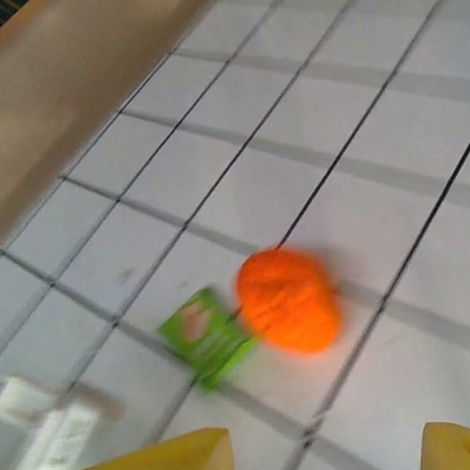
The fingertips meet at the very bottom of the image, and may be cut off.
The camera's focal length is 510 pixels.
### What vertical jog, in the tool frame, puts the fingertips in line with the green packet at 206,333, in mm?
132 millimeters down

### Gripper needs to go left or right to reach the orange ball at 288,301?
Left

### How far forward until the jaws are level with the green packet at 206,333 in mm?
Approx. 233 millimeters

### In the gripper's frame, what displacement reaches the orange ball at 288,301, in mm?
18 millimeters left, then 85 millimeters down, then 199 millimeters forward

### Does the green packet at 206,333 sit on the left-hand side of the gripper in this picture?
Yes

